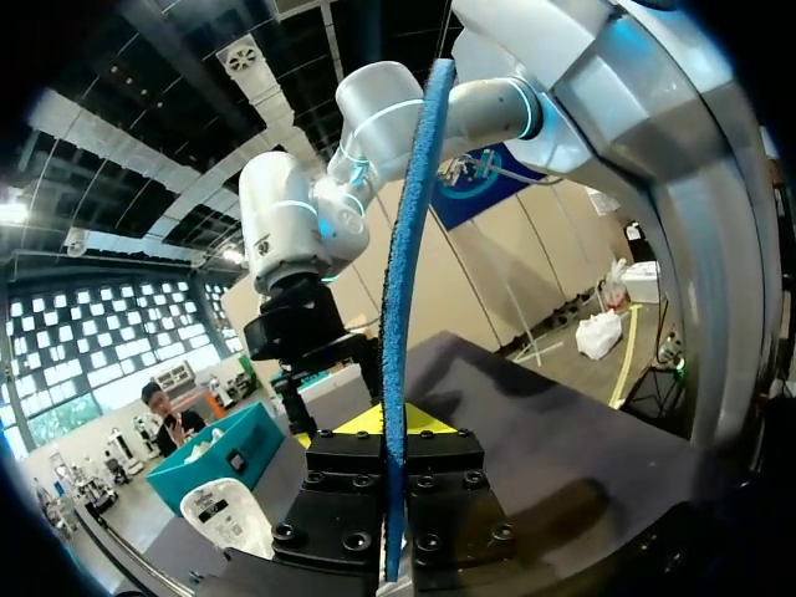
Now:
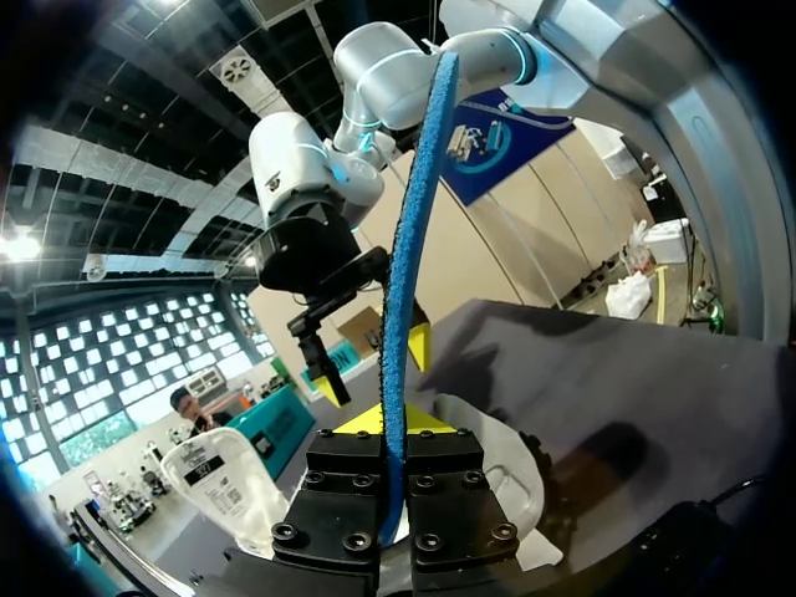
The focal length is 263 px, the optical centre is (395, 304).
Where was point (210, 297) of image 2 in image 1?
[185, 286]
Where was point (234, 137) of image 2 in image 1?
[228, 127]
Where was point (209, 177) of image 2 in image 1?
[198, 164]
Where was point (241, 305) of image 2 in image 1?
[215, 297]
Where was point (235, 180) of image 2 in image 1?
[223, 171]
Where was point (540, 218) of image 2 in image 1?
[519, 247]
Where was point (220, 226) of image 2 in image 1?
[203, 215]
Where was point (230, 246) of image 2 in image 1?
[210, 237]
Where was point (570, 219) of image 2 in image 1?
[549, 251]
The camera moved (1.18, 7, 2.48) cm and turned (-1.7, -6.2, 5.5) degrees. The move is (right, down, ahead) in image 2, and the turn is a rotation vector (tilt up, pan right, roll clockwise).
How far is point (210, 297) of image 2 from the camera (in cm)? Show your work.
In image 1: (185, 286)
Lens distortion: too large to triangulate
Estimated depth ≈ 671.9 cm
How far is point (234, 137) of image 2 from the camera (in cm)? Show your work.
In image 1: (228, 127)
Lens distortion: too large to triangulate
Estimated depth ≈ 362.9 cm
